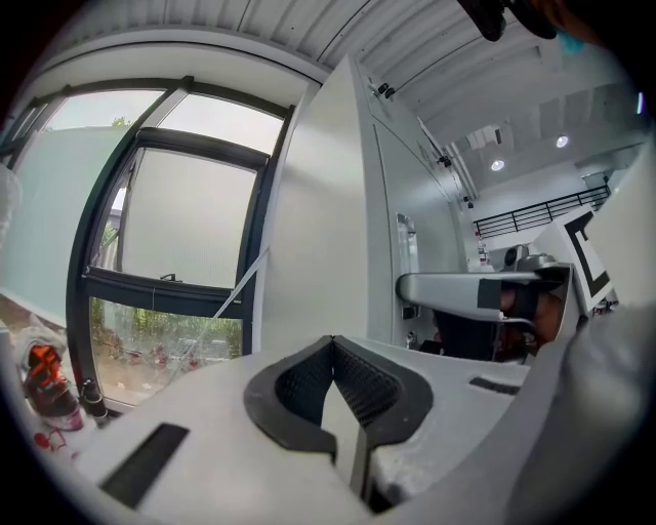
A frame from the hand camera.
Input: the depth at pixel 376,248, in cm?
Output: about 12.2 centimetres
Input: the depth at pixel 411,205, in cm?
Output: about 17.8 centimetres
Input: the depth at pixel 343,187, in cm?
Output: about 15.3 centimetres
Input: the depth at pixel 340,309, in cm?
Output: about 12.8 centimetres
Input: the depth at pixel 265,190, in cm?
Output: about 77.3 centimetres
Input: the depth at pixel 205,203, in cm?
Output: about 68.4 centimetres
